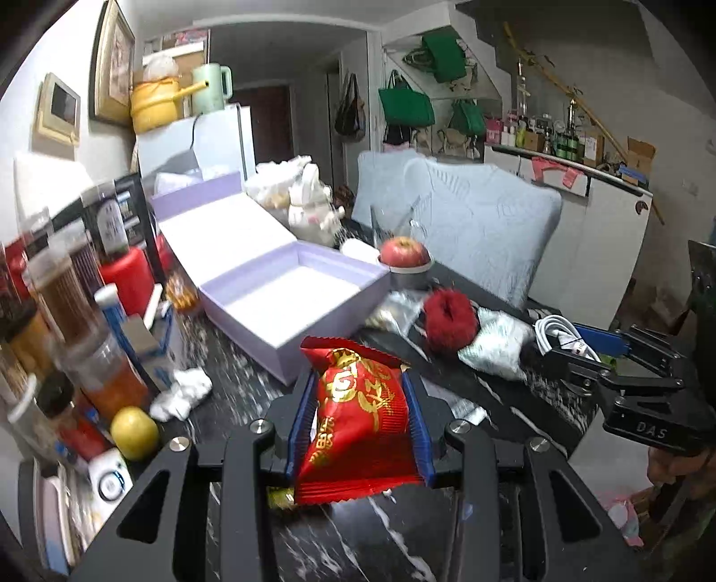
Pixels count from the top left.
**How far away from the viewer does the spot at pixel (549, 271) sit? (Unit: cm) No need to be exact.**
139cm.

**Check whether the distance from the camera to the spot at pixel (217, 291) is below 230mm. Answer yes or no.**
No.

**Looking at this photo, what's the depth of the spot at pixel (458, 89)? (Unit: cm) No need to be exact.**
192cm.

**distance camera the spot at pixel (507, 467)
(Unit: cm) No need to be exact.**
6cm.

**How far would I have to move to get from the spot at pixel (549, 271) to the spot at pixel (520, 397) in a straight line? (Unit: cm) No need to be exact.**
154cm.

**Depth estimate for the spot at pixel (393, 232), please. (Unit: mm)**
515mm.

